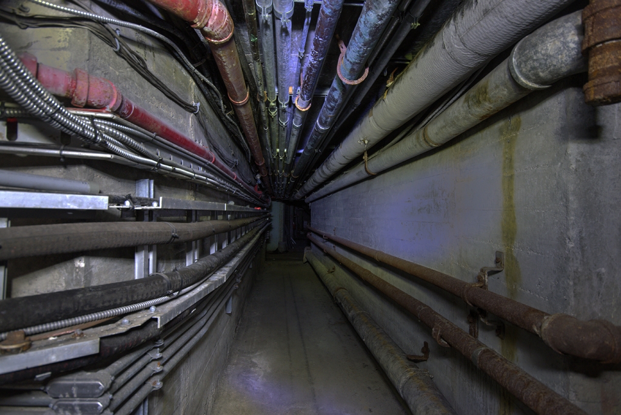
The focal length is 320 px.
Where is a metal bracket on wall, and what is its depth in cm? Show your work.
Location: (491, 269)
Edges: (481, 282), (503, 254)
Span in pixels = sqrt((503 - 481)**2 + (282 - 254)**2) = 36 px
Actual span ~ 15.7 cm
Depth = focal length * actual span / span in pixels = 320 * 15.7 / 36 = 139.6 cm
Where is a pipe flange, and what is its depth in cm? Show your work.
Location: (518, 74)
Edges: (511, 51), (533, 90)
Span in pixels = sqrt((533 - 511)**2 + (90 - 51)**2) = 45 px
Actual span ~ 15.1 cm
Depth = focal length * actual span / span in pixels = 320 * 15.1 / 45 = 107.4 cm
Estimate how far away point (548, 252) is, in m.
1.140
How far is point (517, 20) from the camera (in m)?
1.008
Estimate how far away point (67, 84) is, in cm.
90.9
